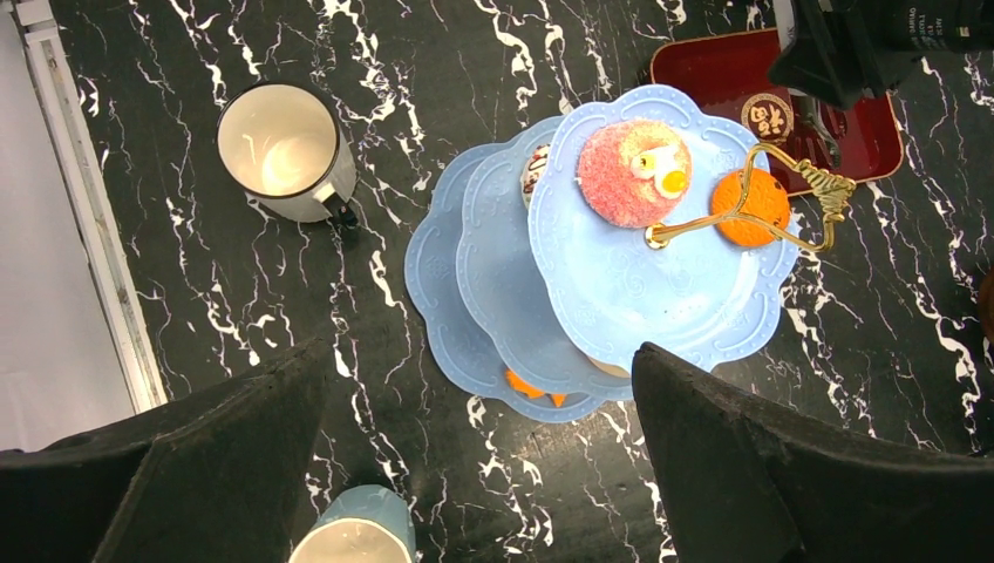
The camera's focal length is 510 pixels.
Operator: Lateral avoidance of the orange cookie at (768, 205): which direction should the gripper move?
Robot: left
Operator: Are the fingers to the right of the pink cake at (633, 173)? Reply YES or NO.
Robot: NO
